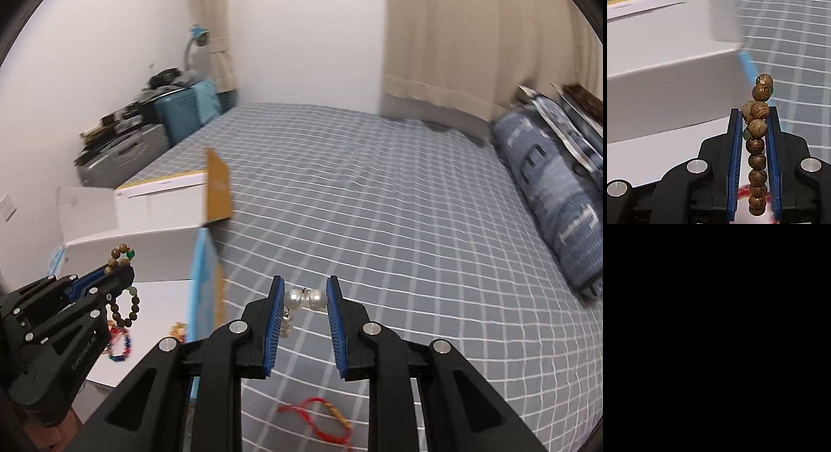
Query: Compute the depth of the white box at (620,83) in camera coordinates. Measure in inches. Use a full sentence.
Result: In camera coordinates, the white box at (620,83) has a depth of 10.7 inches.
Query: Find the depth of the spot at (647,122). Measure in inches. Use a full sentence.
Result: The distance from the camera to the spot at (647,122) is 13.2 inches.
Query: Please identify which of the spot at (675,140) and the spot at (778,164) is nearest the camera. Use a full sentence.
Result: Of the spot at (675,140) and the spot at (778,164), the camera is closer to the spot at (778,164).
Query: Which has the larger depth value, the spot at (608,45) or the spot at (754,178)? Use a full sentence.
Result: Ranking the spot at (608,45) and the spot at (754,178) by depth, the farther comes out as the spot at (608,45).
